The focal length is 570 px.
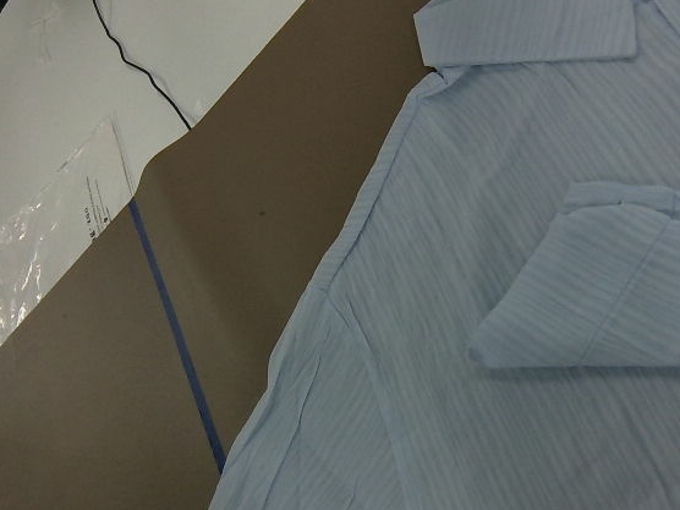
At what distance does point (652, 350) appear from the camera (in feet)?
0.82

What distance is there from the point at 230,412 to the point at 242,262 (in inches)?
4.35

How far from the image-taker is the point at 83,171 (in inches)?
30.32

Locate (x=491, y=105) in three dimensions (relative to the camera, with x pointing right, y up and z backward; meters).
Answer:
(0.088, 0.087, -0.329)

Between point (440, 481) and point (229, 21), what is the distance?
21.41 inches

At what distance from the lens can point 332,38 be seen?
1.340 feet

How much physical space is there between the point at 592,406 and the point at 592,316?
0.141 feet

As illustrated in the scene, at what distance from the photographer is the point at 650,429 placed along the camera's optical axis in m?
0.25

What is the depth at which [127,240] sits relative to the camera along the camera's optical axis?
516 mm

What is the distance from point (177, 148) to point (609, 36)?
0.34 m

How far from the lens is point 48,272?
78.6cm

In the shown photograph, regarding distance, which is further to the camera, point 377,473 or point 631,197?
point 377,473

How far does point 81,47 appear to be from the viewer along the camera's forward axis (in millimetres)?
827

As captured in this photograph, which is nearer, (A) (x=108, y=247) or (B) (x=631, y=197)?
(B) (x=631, y=197)

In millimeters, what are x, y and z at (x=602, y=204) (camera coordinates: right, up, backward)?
(132, 25, -281)

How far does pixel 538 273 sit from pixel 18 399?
539 millimetres

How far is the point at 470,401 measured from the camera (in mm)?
306

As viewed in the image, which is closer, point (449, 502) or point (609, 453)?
point (609, 453)

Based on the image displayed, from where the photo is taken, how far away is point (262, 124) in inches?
17.20

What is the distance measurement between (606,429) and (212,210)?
0.32 meters

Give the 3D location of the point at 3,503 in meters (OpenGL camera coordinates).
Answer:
(-0.339, -0.250, -0.574)

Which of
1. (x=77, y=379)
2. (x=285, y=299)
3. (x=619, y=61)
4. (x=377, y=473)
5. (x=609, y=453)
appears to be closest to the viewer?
(x=609, y=453)

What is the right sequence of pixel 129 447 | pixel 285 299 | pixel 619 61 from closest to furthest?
pixel 619 61 → pixel 285 299 → pixel 129 447
